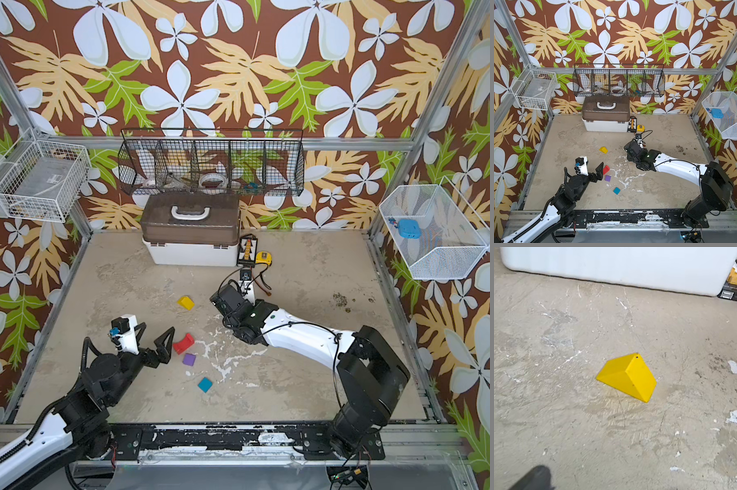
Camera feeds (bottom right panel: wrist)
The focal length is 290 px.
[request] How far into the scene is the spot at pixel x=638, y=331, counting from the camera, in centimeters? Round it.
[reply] 38 cm.
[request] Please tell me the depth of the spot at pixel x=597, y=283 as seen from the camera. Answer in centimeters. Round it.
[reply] That's 43 cm.
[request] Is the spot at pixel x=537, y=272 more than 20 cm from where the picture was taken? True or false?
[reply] true
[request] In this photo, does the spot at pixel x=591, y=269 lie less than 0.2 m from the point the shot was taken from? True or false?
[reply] false
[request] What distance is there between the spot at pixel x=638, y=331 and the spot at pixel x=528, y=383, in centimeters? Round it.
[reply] About 14 cm.
